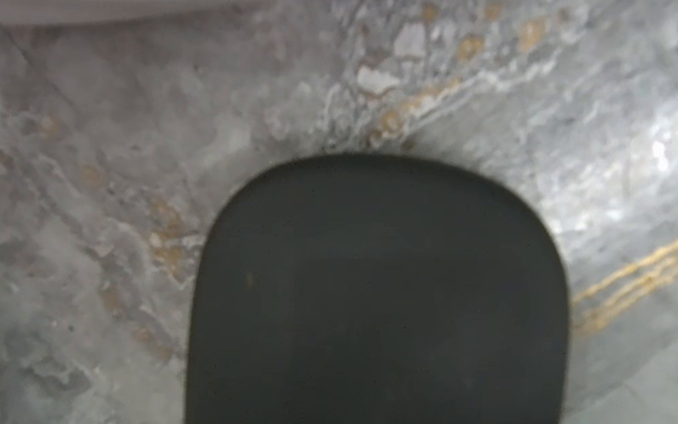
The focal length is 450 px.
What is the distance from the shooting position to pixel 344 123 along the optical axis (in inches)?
2.78

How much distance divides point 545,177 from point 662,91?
19mm

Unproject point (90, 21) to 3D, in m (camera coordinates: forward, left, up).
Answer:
(0.071, 0.036, 0.026)

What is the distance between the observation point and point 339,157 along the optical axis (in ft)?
0.223

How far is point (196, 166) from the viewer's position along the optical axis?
75mm

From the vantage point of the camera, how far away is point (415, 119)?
0.069 meters

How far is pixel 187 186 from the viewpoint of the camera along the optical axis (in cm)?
7.6

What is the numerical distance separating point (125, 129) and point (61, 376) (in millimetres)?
50

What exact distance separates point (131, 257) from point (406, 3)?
0.059 meters

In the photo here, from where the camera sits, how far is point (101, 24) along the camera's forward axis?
2.78 inches

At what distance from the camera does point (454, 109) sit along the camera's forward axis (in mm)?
68

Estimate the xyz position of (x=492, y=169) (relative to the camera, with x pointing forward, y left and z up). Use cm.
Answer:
(7.0, -2.4, 0.6)

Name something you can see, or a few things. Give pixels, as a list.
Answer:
- black mouse (374, 364)

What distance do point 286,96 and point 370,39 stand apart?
0.048 ft

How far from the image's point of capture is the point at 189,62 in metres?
0.071
